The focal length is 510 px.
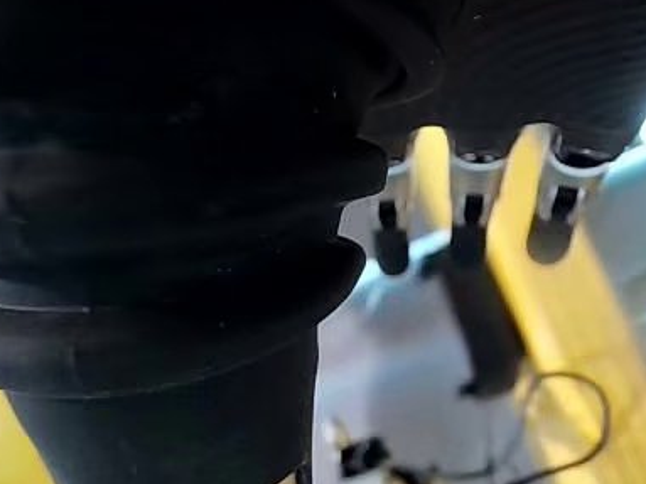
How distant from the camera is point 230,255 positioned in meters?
0.063

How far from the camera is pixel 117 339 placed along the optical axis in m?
0.060

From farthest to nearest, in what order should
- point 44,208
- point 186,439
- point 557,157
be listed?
point 557,157
point 186,439
point 44,208

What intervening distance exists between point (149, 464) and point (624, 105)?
0.328ft

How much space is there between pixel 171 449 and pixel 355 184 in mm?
46

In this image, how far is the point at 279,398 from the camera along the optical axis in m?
0.078

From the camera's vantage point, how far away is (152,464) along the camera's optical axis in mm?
74

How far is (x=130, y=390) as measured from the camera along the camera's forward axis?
62 mm

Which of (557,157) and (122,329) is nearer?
(122,329)

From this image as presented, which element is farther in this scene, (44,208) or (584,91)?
(584,91)

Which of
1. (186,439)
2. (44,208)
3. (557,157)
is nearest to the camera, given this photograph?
(44,208)

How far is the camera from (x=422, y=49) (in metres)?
0.065

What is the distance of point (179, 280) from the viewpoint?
6.2cm

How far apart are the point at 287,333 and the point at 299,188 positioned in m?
0.019

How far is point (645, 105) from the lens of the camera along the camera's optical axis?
92 mm

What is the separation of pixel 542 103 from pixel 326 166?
0.049 meters

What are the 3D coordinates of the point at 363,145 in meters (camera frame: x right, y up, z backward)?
(0.006, 0.013, -0.070)

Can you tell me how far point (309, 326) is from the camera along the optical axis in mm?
71

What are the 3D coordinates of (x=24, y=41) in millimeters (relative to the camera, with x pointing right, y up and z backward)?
(-22, 15, -45)

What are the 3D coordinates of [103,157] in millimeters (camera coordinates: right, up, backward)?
(-20, 7, -52)

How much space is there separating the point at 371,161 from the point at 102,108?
33 millimetres

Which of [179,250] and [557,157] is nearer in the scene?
[179,250]
